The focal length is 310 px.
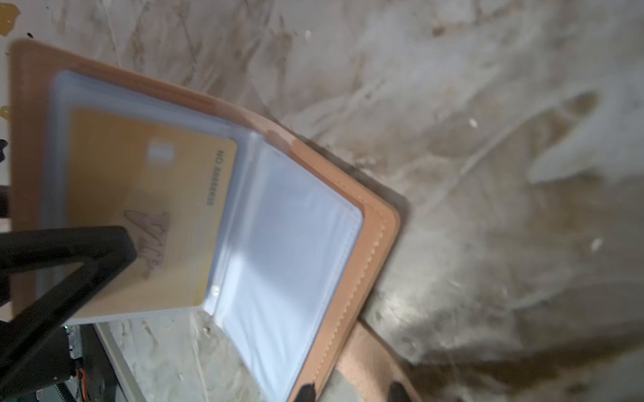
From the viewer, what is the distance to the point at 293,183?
0.126 m

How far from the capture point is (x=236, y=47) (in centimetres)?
16.1

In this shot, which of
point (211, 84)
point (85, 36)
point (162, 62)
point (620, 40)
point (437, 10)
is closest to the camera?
point (620, 40)

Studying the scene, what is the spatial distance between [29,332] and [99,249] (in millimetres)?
31

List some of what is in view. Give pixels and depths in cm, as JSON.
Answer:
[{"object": "gold credit card", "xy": [146, 201], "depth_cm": 12.5}]

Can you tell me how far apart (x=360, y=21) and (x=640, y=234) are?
3.86 inches

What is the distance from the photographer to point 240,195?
0.487 ft

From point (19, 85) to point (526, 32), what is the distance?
0.141 m

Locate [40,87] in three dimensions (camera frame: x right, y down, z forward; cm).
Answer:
(-8.3, -3.1, 10.3)

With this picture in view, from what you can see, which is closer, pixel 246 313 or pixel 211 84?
pixel 246 313

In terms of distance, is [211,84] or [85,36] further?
[85,36]

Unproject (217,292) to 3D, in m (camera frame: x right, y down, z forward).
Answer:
(-0.053, 0.044, 0.161)

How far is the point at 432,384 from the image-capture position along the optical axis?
0.087 metres

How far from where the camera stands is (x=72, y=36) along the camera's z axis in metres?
0.381

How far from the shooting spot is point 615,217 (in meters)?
0.061

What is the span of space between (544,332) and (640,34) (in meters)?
0.064

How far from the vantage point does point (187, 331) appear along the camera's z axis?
202mm

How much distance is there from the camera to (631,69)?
6.1 cm
